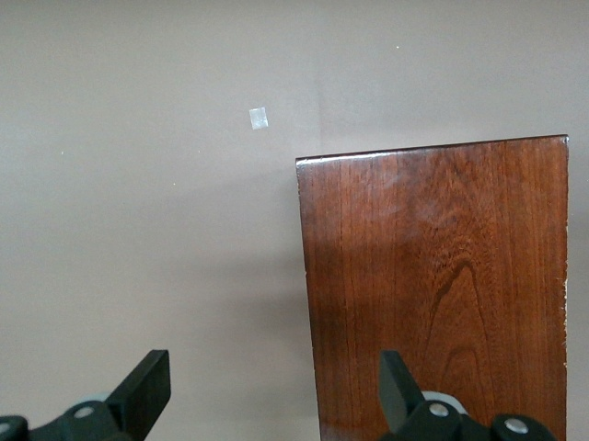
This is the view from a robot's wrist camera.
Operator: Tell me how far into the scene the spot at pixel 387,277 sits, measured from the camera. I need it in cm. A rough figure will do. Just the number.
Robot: 35
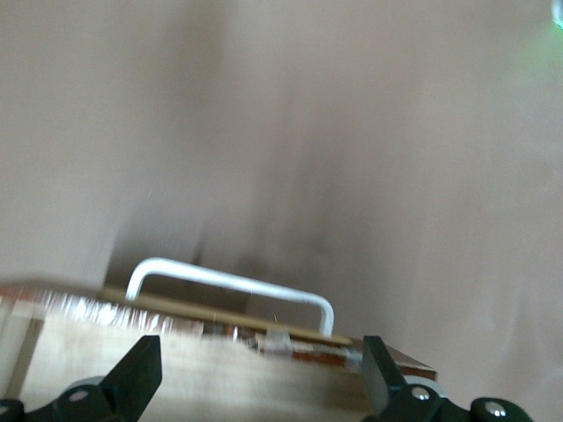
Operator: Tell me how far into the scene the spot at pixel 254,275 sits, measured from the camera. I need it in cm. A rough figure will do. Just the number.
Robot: 43
